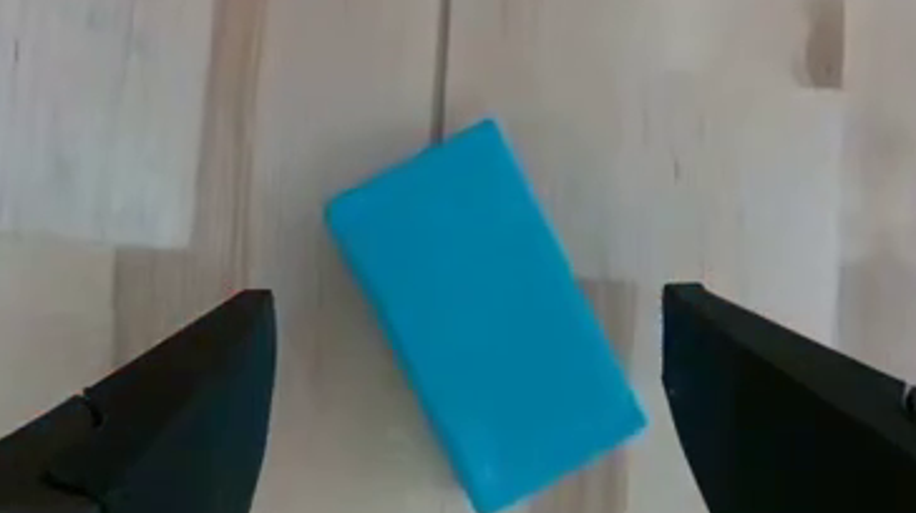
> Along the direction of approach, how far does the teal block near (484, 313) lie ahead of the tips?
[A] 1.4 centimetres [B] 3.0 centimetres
[B] 3.0 centimetres
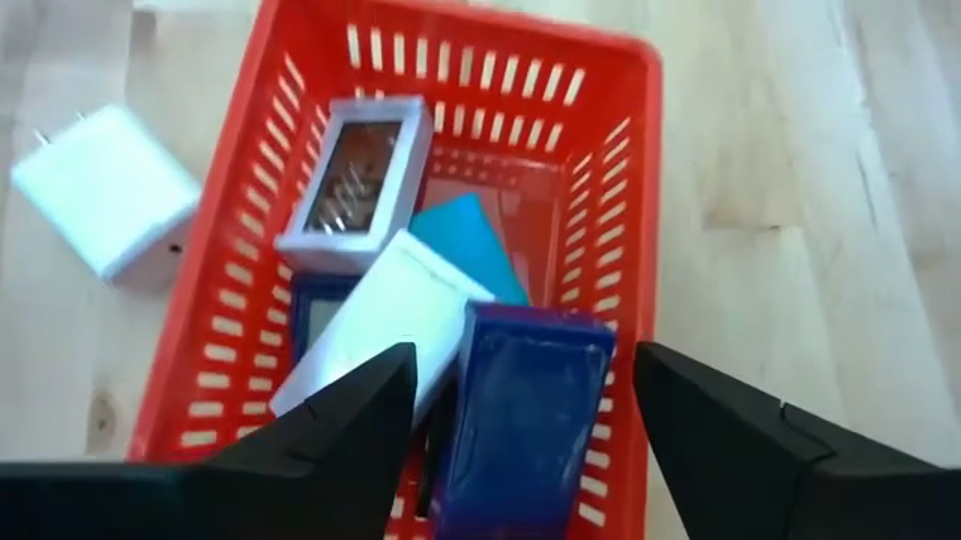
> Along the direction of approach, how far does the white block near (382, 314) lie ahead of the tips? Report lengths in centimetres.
1.9 centimetres.
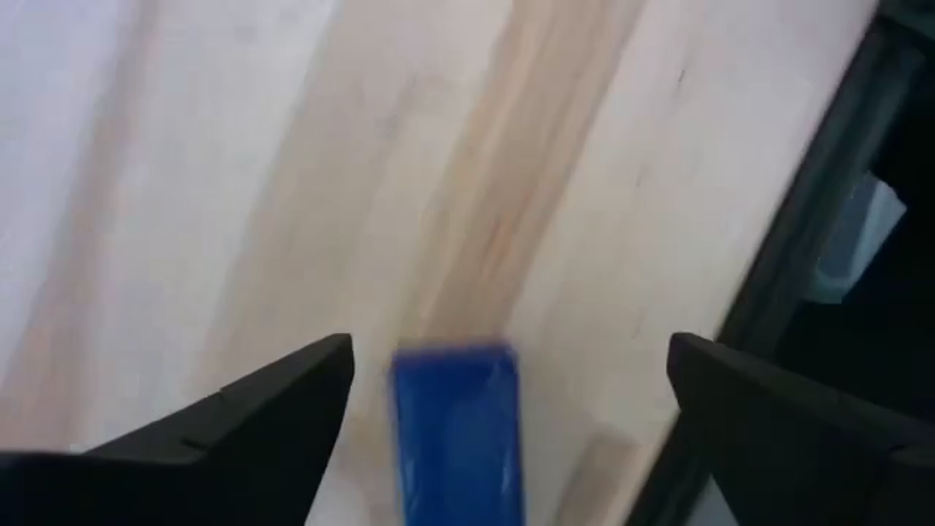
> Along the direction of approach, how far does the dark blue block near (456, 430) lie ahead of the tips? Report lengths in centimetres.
0.9 centimetres.
